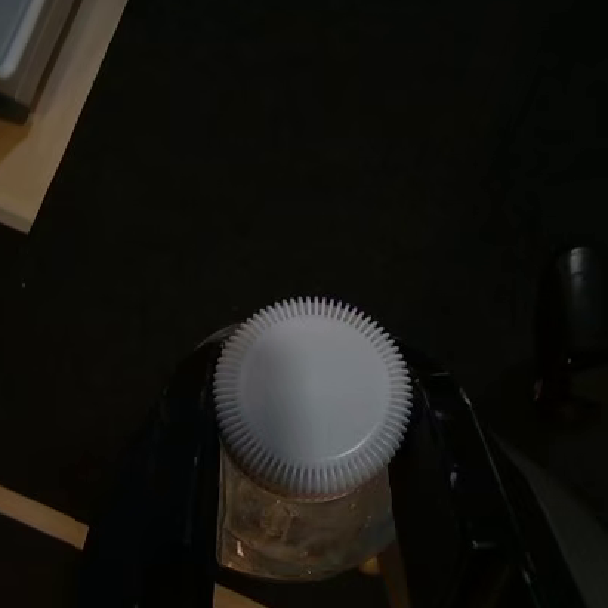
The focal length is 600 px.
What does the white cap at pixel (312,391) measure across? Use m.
0.027 metres

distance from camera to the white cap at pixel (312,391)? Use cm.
8.0 centimetres

